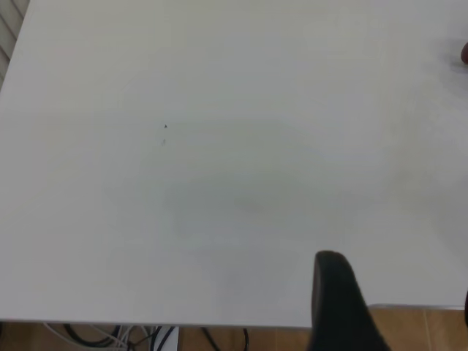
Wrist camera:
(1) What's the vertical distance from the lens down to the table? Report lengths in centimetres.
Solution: 47.1cm
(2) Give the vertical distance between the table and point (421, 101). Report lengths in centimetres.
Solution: 0.0cm
